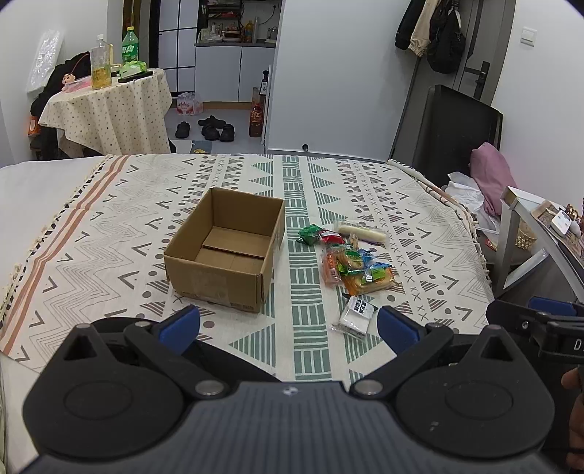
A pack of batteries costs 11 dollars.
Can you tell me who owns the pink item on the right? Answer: I can't tell who owns it just from looking.
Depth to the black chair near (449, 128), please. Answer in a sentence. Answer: From the viewpoint of this photo, the black chair near (449, 128) is 30.7 inches away.
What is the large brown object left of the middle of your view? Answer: It's an open cardboard box.
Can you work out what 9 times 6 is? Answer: Nine times six is 54.
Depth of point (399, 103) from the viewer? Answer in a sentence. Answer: Point (399, 103) lies at roughly 61.2 inches from the camera.
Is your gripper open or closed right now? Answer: It's open.
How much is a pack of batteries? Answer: 11 dollars.
